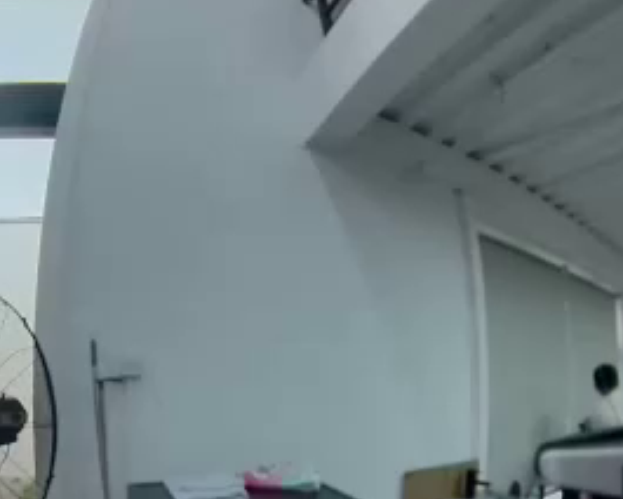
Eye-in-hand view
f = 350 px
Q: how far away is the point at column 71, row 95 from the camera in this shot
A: 54.9 in
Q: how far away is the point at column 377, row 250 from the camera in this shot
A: 76.4 in
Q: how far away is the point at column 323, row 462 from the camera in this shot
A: 55.0 in
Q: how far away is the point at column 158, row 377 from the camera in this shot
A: 46.2 in
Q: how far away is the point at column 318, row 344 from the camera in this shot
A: 62.0 in
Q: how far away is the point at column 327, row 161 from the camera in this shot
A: 77.3 in
